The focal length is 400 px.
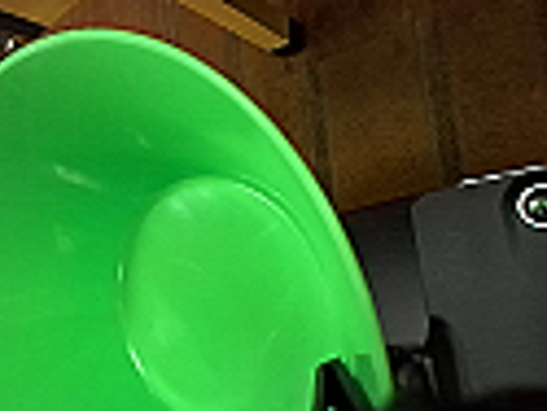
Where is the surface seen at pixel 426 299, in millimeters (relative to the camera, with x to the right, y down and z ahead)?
(217, 133, 548)

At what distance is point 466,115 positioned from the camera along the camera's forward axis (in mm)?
800

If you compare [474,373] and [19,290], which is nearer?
[19,290]

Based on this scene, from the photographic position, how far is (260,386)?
173mm

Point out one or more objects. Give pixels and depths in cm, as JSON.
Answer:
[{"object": "lime green bowl", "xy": [94, 242], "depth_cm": 20.1}]

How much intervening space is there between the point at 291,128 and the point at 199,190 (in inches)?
37.35

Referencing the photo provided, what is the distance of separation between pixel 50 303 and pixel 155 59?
0.13 metres

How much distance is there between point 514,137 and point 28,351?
0.83 meters

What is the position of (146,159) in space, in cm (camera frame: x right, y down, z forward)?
(-5.8, -2.1, 18.7)

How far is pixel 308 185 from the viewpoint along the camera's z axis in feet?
0.38

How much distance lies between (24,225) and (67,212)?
1.9cm

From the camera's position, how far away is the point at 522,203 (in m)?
0.48

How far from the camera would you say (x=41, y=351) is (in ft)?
0.63

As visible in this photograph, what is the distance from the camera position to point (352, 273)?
0.11m

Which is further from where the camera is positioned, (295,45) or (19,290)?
(295,45)

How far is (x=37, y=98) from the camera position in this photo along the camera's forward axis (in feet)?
0.53

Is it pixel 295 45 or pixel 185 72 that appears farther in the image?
pixel 295 45

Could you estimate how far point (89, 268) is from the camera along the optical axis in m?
0.20
